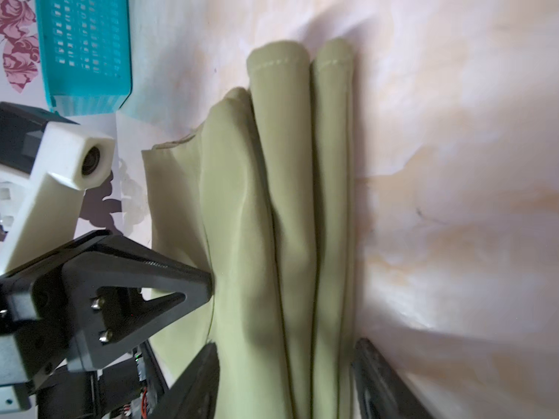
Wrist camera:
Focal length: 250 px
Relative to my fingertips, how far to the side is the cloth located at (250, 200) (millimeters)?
Probably 17 mm left.
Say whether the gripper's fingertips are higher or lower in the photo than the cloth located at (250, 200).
In the photo, the gripper's fingertips appear lower than the cloth located at (250, 200).
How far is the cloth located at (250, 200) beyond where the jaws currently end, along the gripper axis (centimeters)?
3.2 cm forward.
